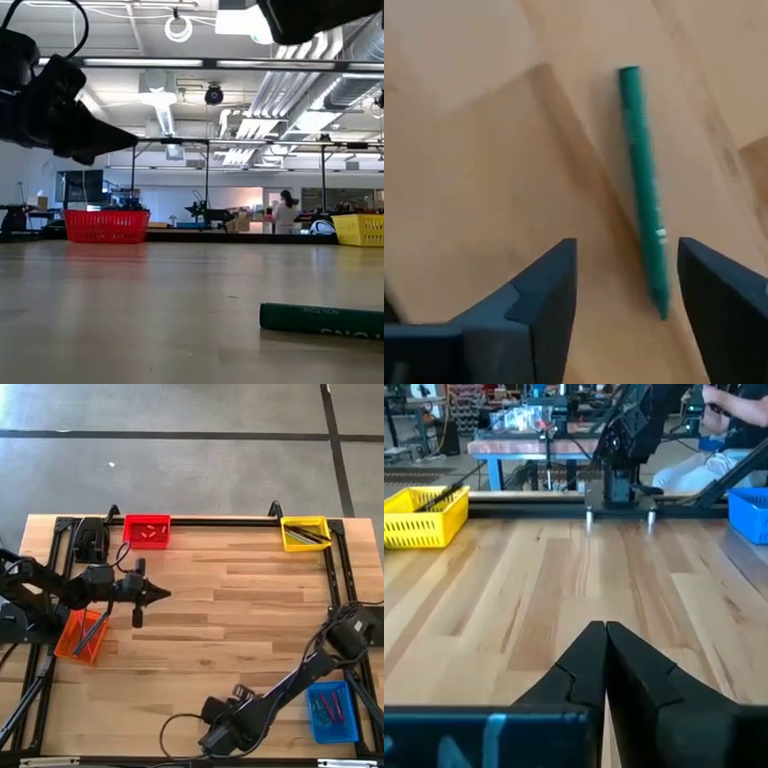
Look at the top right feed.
1. Where along the depth axis is the green crayon at (641, 187), counting from the camera? Round it.
5 inches.
